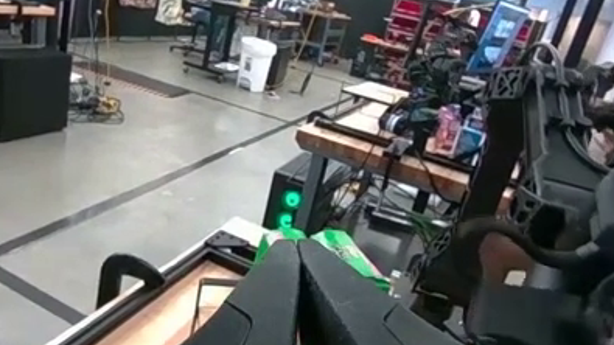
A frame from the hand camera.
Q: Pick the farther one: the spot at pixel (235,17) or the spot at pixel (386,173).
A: For the spot at pixel (235,17) versus the spot at pixel (386,173), the deeper object is the spot at pixel (235,17).
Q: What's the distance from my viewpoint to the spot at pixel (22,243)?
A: The camera sees the spot at pixel (22,243) at a depth of 2.31 metres.
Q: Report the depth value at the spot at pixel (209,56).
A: The spot at pixel (209,56) sits 6.55 metres from the camera.
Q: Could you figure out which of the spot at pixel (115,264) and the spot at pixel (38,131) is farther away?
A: In terms of distance to the camera, between the spot at pixel (115,264) and the spot at pixel (38,131) the larger belongs to the spot at pixel (38,131).
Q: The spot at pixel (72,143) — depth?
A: From the lens, the spot at pixel (72,143) is about 3.63 metres away.
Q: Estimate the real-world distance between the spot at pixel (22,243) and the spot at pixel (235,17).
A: distance from the spot at pixel (22,243) to the spot at pixel (235,17) is roughly 4.55 metres
